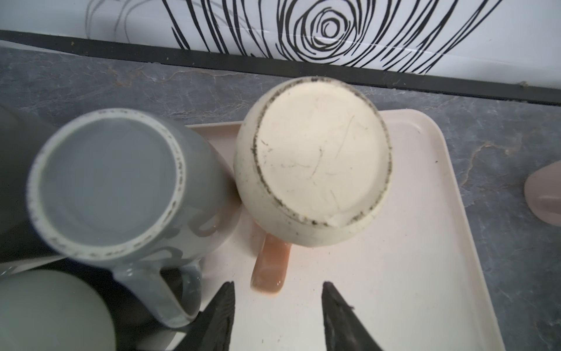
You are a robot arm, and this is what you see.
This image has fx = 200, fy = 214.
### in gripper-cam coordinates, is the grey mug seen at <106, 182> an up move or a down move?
Up

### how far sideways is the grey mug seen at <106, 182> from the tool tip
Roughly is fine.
6 cm left

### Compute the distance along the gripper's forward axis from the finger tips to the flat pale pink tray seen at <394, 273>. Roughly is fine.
6 cm

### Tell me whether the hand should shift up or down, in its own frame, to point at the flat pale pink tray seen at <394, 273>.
Down

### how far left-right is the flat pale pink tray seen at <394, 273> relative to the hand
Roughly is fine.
11 cm right

